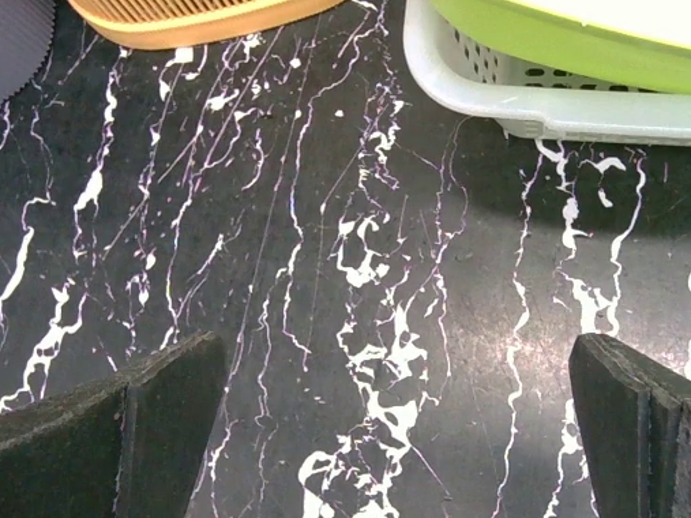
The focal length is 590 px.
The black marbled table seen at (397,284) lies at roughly 0.332m from the camera.
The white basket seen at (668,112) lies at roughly 0.209m from the camera.
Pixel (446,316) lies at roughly 0.319m from the camera.
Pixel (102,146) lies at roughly 0.414m from the camera.
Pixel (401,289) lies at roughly 0.331m from the camera.
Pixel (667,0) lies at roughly 0.245m from the camera.
